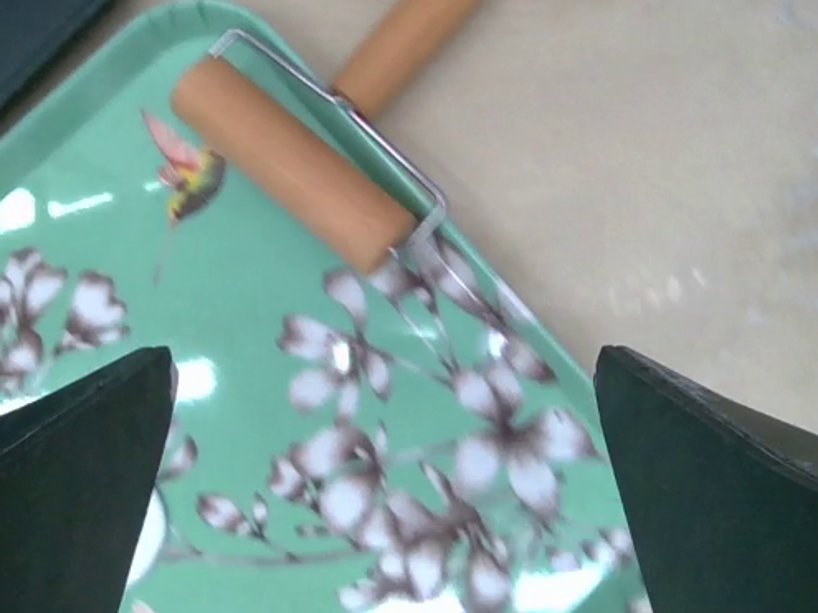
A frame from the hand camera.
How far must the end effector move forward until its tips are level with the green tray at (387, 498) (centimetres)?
4.0 cm
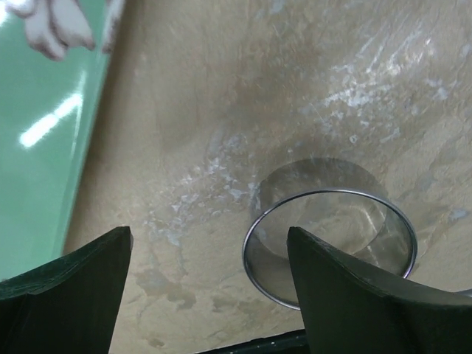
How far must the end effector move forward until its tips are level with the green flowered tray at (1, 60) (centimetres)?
6.9 cm
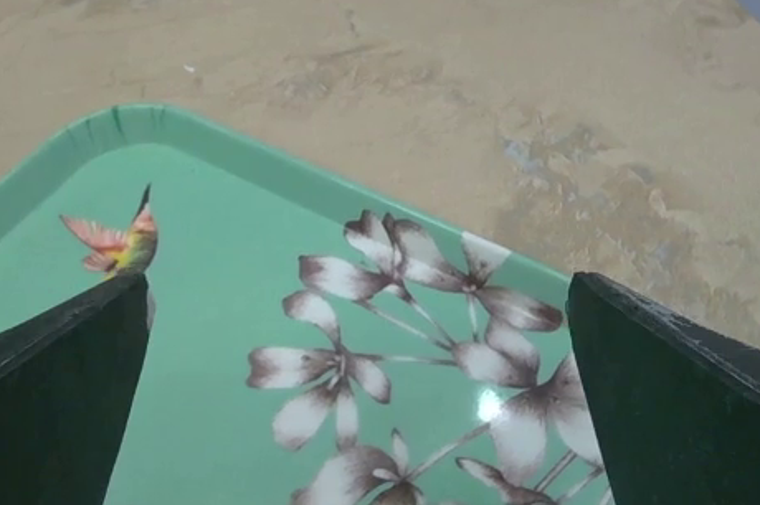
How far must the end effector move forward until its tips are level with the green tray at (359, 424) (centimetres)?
1.9 cm
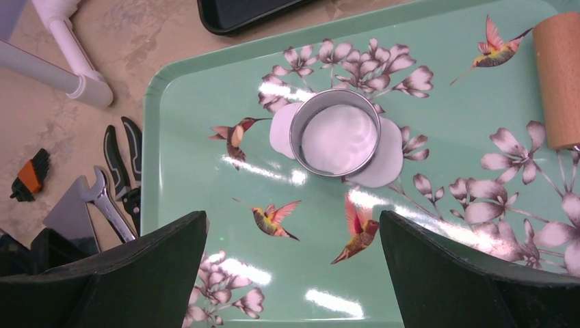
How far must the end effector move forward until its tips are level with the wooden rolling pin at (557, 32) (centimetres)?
15.8 cm
